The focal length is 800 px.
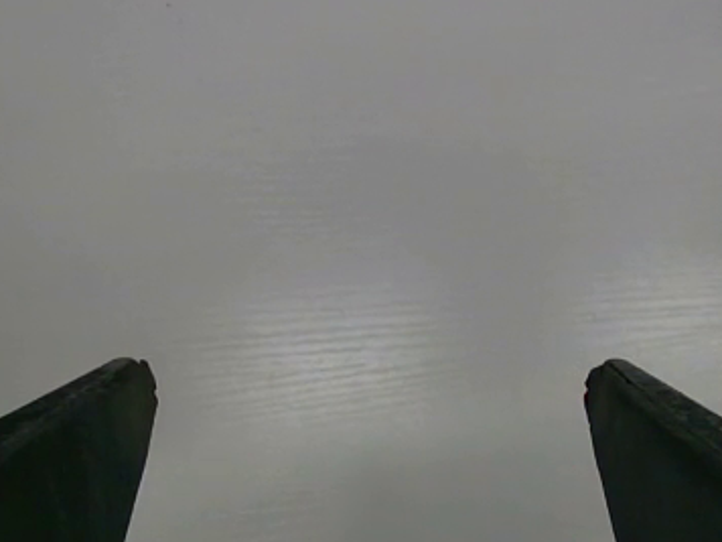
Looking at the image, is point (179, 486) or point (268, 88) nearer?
point (179, 486)

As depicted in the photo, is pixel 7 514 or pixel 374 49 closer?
pixel 7 514

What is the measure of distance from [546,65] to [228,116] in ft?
0.487

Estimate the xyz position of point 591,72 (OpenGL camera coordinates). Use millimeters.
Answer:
(107, 92, -365)

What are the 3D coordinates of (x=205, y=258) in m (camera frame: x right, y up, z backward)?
(-0.067, 0.005, -0.350)

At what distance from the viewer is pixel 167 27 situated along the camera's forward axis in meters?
0.371

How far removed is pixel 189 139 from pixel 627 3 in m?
0.215

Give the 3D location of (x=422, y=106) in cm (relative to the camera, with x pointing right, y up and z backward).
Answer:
(2.9, 7.5, -36.2)

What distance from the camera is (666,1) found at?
37.1cm

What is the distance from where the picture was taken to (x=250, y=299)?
0.347 m

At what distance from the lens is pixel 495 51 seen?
36.7cm

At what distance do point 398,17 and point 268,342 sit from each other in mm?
162

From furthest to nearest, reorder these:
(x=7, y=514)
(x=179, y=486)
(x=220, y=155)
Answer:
1. (x=220, y=155)
2. (x=179, y=486)
3. (x=7, y=514)

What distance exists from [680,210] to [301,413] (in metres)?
0.192

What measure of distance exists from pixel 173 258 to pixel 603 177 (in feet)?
0.640

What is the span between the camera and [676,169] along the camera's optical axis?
356 mm

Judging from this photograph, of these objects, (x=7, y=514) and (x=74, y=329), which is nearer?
(x=7, y=514)

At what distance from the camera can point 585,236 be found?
1.150ft

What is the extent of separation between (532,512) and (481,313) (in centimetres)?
8.6

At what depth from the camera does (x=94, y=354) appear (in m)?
0.343

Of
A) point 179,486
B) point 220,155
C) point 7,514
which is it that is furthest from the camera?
point 220,155

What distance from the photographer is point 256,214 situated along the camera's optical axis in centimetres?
35.4

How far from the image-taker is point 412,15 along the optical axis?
1.217 ft
